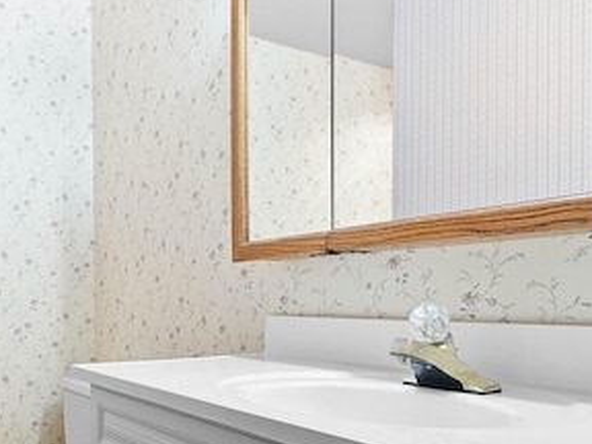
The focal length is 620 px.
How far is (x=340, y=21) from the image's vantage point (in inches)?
58.5

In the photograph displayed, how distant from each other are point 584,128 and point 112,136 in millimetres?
1803

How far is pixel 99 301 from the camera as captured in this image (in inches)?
98.4

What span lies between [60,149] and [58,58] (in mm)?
377

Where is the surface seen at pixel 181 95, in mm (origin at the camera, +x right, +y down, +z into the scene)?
(-372, -399, 2027)

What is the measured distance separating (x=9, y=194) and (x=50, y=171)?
203 millimetres

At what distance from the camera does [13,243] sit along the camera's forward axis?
7.70 ft

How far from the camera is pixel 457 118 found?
49.3 inches

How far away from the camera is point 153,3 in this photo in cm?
223

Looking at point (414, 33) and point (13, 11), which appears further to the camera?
point (13, 11)

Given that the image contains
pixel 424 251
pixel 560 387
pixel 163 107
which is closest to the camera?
pixel 560 387

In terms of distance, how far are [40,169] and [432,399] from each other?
6.51 feet

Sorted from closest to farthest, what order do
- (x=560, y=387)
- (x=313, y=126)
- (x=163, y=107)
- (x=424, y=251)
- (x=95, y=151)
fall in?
(x=560, y=387), (x=424, y=251), (x=313, y=126), (x=163, y=107), (x=95, y=151)

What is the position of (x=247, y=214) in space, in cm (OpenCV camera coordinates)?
(-13, -2, 165)

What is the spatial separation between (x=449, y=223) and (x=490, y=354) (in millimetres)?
234

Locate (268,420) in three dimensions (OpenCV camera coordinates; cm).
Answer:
(-3, 24, 73)

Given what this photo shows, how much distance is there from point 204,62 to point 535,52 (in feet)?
3.39

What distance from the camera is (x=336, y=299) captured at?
1446mm

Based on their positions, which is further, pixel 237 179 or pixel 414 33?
pixel 237 179

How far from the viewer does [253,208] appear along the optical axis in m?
1.65

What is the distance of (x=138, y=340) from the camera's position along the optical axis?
7.14 feet

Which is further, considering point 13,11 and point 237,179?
point 13,11

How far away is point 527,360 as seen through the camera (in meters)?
1.08
